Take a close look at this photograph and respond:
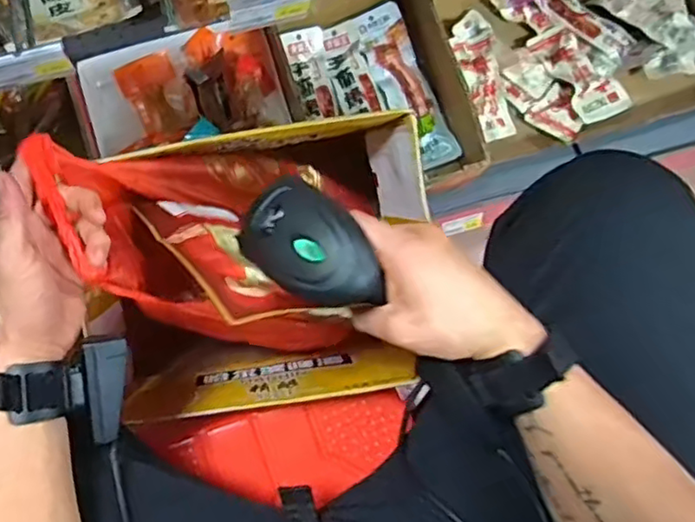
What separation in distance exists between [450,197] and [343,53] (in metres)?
0.258

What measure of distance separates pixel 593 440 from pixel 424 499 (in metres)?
0.121

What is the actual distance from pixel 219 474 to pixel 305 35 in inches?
23.93

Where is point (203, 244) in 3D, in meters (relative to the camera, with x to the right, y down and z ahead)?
(-0.104, -0.012, 0.440)

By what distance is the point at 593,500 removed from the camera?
403mm

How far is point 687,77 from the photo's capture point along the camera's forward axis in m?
0.987

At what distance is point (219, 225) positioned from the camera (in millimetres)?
490

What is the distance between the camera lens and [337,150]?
699 mm

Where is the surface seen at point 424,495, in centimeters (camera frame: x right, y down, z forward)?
(4.7, 15.9, 46.5)

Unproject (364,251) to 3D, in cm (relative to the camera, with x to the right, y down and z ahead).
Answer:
(0.7, -0.6, 39.0)

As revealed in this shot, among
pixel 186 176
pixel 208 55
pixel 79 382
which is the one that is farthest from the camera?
pixel 208 55

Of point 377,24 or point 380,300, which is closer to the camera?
point 380,300

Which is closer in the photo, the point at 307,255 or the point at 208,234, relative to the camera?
the point at 307,255

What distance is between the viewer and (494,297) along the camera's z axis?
1.378 ft

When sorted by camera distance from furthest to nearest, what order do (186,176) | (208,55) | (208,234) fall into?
1. (208,55)
2. (186,176)
3. (208,234)

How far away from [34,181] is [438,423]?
330mm

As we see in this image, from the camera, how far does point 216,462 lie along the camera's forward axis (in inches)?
22.19

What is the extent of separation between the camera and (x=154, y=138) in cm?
81.4

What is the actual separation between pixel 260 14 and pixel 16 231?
238 mm

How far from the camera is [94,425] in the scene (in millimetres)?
401

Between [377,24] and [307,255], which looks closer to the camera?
[307,255]

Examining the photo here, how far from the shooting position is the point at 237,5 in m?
0.438

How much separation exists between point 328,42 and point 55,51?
576 mm
